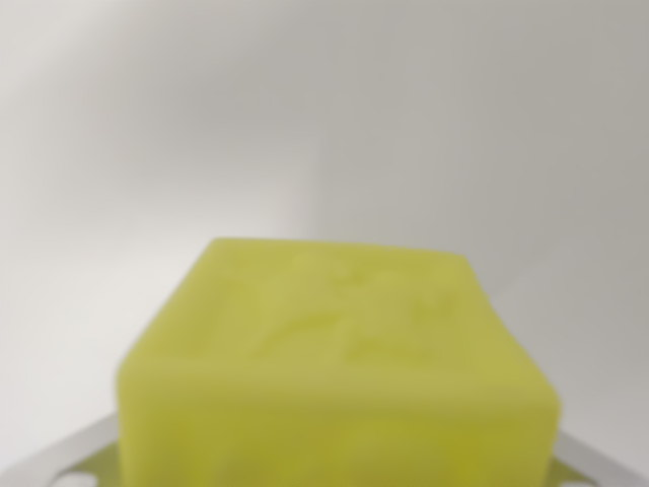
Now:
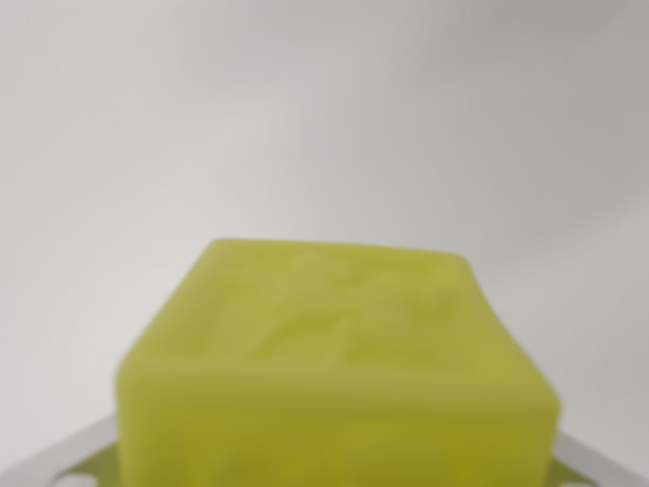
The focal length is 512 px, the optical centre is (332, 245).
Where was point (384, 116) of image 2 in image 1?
[429, 141]
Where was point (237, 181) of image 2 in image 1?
[147, 263]
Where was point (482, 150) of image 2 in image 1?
[614, 205]
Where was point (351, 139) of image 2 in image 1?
[363, 185]
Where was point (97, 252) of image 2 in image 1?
out of view
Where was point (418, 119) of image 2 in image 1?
[494, 146]
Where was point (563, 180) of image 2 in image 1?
out of view
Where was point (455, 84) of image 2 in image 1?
[572, 79]
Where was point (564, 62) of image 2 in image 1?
out of view
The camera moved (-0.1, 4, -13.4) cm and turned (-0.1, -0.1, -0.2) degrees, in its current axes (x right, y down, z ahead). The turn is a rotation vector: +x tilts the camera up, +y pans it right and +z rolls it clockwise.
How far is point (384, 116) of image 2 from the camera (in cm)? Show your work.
Match in image 1: (429, 141)
Lens distortion: small
With the camera's turn undone = (429, 141) rotated by (0.1, 0.1, 0.2) degrees = (430, 140)
Shift in x = 430 - 384 = 46 px
Pixels from centre = 430 - 332 = 98 px
Depth = (focal length · move right - pixels from centre · move ahead) / shift = (512 · (-0.1) - 98 · (-13.4)) / 46 = (-51.2 - (-1313.2)) / 46 = 1262 / 46 = 27.4 cm
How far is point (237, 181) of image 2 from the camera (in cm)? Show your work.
Match in image 1: (147, 263)
Lens distortion: small
With the camera's turn undone = (147, 263) rotated by (0.1, 0.1, 0.2) degrees = (148, 261)
Shift in x = 148 - 237 = -89 px
Pixels from centre = 148 - 332 = -184 px
Depth = (focal length · move right - pixels from centre · move ahead) / shift = (512 · (-0.1) - (-184) · (-13.4)) / (-89) = (-51.2 - 2465.6) / (-89) = -2516.8 / (-89) = 28.3 cm
